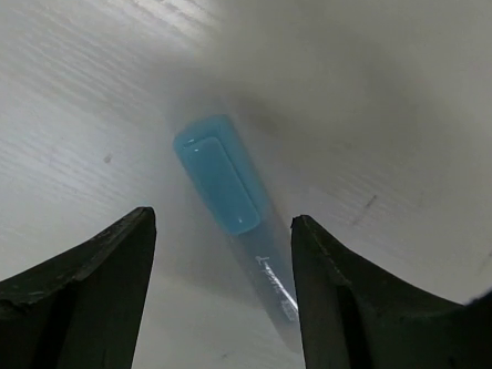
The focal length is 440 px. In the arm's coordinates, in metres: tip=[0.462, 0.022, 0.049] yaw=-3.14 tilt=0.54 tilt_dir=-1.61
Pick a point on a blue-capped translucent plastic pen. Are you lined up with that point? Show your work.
Blue-capped translucent plastic pen: pixel (212, 153)
Going straight down, the gripper lands at: (221, 196)
Offset right in the picture ≈ -0.003 m
Offset up in the picture ≈ 0.018 m
Picture right, in the arm's axes = (cos(yaw), sin(yaw)) = (cos(-3.14), sin(-3.14)) = (-1.000, -0.002)
Picture up, in the arm's axes = (-sin(yaw), cos(yaw)) = (0.002, -1.000)
Move = offset right · picture right + offset up · picture up = -0.003 · (-1.000, -0.002) + 0.018 · (0.002, -1.000) = (0.003, -0.018) m
Target = tip + move = (0.462, 0.022) + (0.003, -0.018) = (0.465, 0.004) m
Distance to move = √(0.003² + (-0.018)²) = 0.018 m
Lined up (within 0.02 m)? 0.018 < 0.02, so yes
